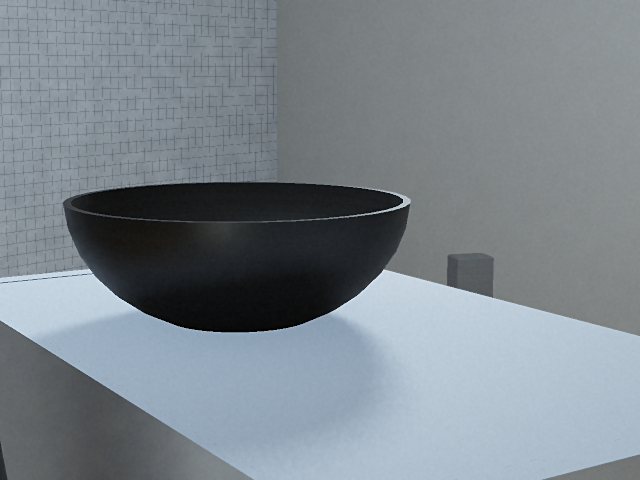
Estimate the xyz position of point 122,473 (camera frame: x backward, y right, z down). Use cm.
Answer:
(-36.1, -6.3, 7.4)

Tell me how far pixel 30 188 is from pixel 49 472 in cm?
306.3

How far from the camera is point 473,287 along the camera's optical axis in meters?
3.105

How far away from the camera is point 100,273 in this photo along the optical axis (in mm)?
433

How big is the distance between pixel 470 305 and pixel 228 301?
127mm

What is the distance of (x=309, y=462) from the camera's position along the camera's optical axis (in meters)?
0.298

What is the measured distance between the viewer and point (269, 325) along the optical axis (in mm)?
434

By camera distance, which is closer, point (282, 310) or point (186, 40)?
point (282, 310)

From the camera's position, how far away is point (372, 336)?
43.6 cm

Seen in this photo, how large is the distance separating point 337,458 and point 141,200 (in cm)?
23.9

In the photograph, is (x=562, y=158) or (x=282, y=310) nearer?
(x=282, y=310)

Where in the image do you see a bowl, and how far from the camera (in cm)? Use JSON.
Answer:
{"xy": [237, 256], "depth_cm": 39.9}

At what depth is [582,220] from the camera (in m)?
3.518

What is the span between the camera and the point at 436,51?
377.1 centimetres

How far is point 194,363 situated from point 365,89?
3623 mm

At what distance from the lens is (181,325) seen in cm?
44.3

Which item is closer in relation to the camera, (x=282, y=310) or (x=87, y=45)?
(x=282, y=310)

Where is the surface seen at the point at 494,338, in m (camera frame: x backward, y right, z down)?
(-0.433, 0.066, 0.038)
